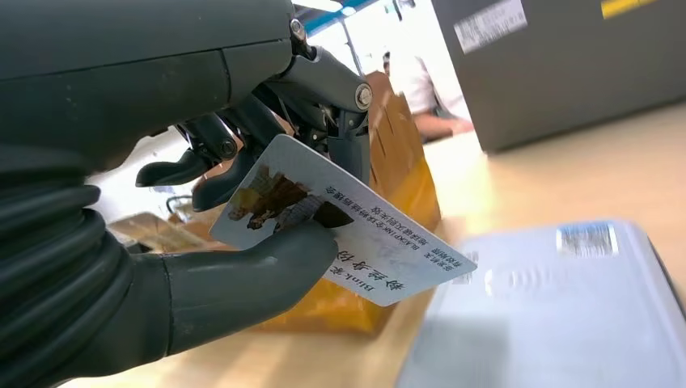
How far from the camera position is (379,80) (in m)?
0.301
